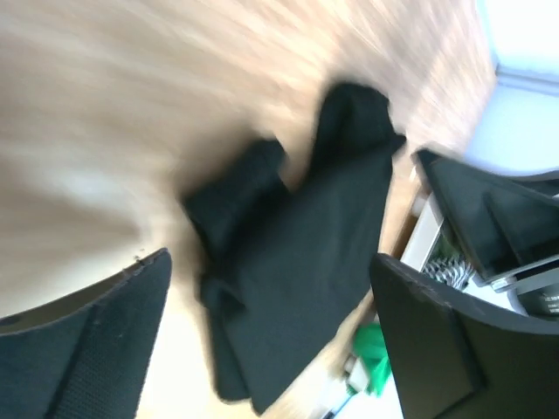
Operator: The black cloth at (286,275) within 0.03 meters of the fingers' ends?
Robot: Nope
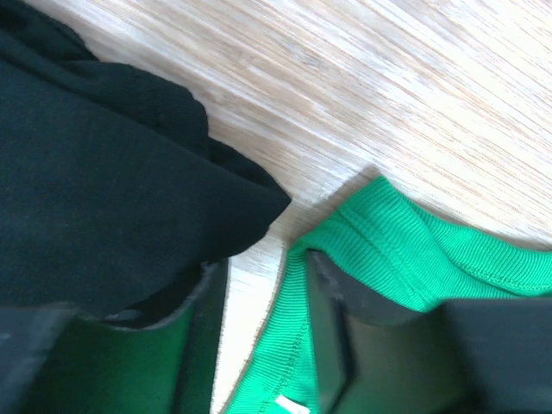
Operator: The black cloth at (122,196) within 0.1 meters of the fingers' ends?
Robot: Yep
